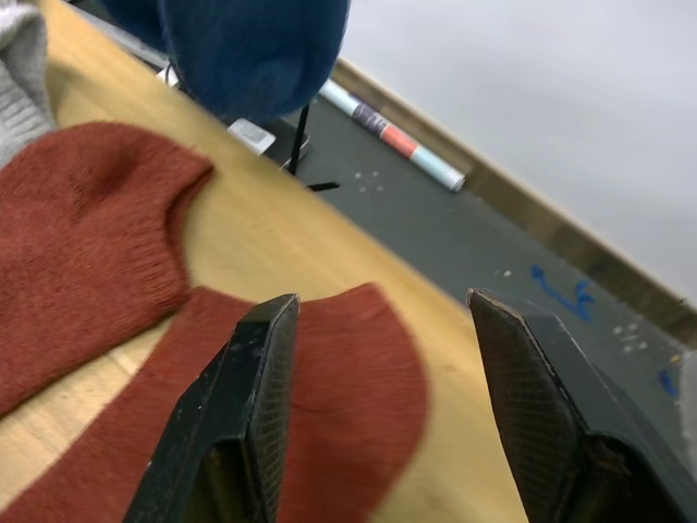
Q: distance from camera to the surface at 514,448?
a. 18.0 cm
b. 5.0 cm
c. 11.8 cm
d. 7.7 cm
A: d. 7.7 cm
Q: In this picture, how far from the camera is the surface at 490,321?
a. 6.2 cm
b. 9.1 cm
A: b. 9.1 cm
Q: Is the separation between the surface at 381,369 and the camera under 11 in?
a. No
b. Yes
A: b. Yes
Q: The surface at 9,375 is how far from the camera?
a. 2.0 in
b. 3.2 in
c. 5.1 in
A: c. 5.1 in
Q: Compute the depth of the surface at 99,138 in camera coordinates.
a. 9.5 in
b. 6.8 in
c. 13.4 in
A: b. 6.8 in
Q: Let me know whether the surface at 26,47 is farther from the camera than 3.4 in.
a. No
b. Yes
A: b. Yes
